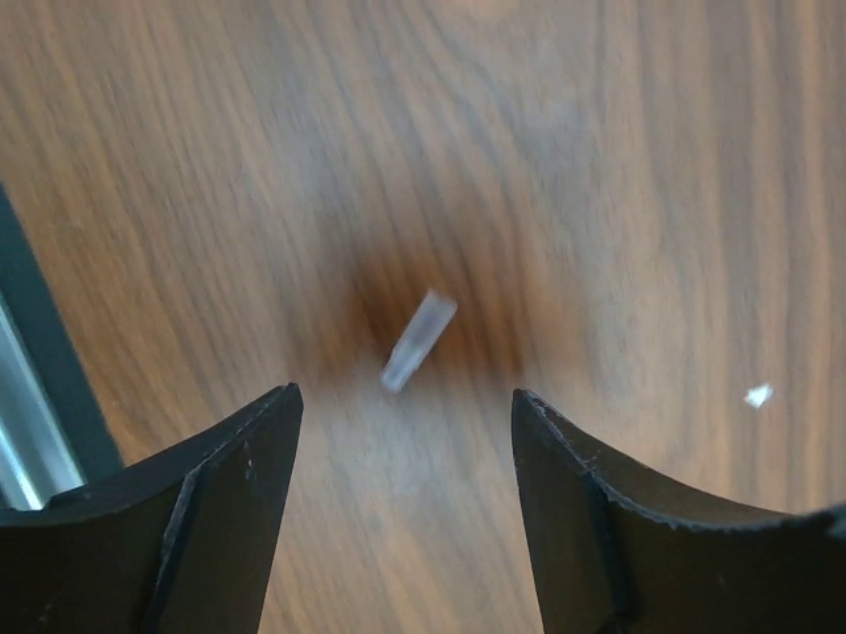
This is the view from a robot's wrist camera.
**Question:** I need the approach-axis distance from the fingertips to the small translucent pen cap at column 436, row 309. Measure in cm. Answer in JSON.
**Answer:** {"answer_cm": 3.0}

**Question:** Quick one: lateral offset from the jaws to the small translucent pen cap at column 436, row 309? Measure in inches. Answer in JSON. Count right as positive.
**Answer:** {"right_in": 0.4}

